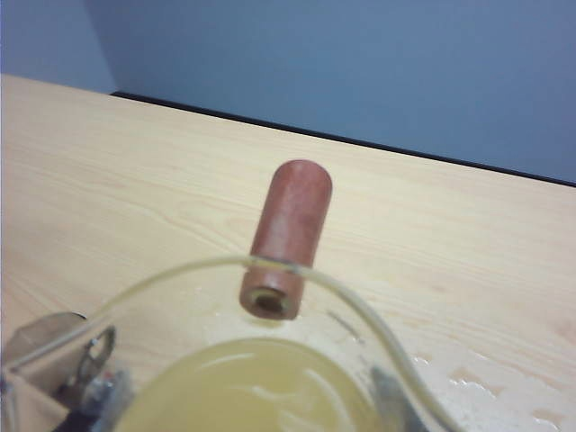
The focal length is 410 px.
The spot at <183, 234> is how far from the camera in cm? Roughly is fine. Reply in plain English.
Relative to the camera, the spot at <183, 234> sits at a depth of 42 centimeters.
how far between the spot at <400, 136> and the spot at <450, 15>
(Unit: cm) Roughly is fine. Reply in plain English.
The vector from the spot at <400, 136> to the spot at <450, 15> has a length of 49 centimeters.
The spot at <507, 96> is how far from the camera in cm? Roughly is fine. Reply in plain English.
The spot at <507, 96> has a depth from the camera of 140 centimeters.
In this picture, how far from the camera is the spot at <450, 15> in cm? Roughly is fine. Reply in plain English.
In camera coordinates, the spot at <450, 15> has a depth of 132 centimeters.
